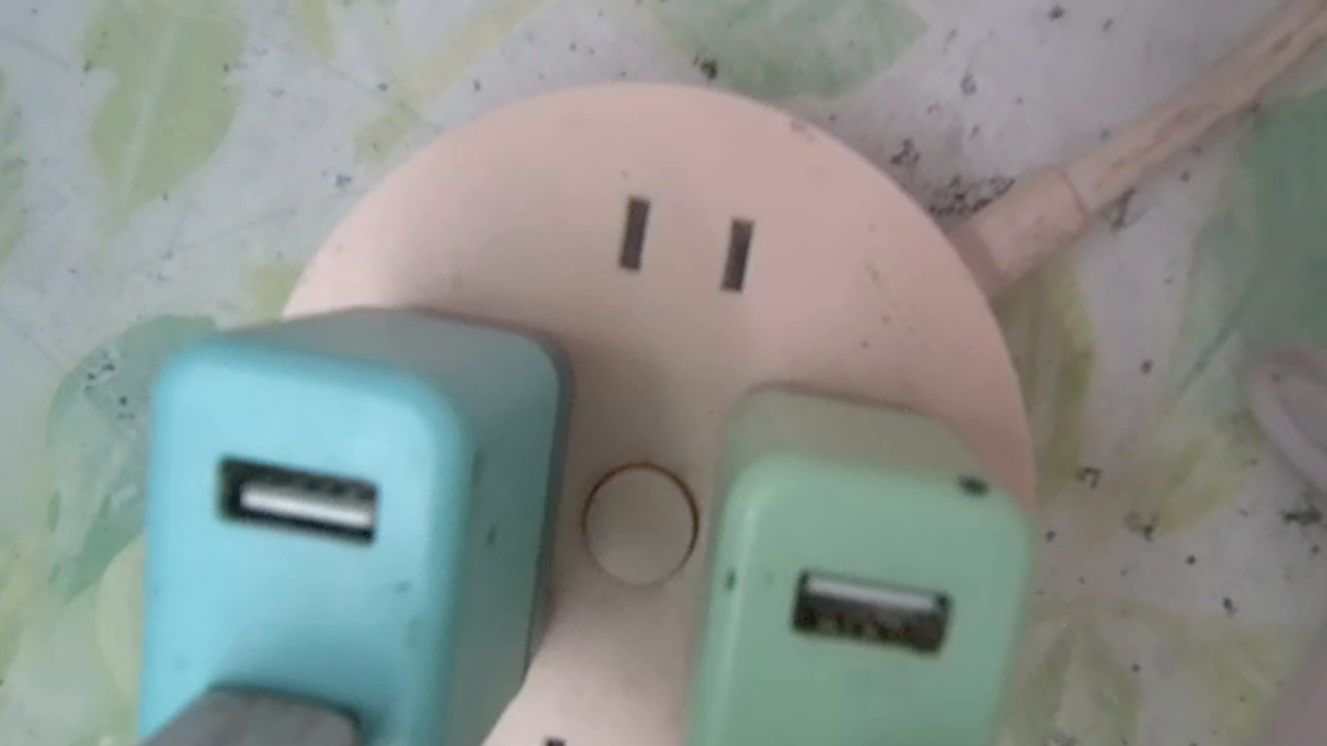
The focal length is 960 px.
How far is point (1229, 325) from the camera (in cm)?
14.6
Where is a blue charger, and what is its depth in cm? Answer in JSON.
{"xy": [357, 438], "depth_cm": 7.4}
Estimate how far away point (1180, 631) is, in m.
0.15
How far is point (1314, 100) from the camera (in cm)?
13.9
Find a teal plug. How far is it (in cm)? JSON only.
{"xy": [871, 545], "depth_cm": 7.6}
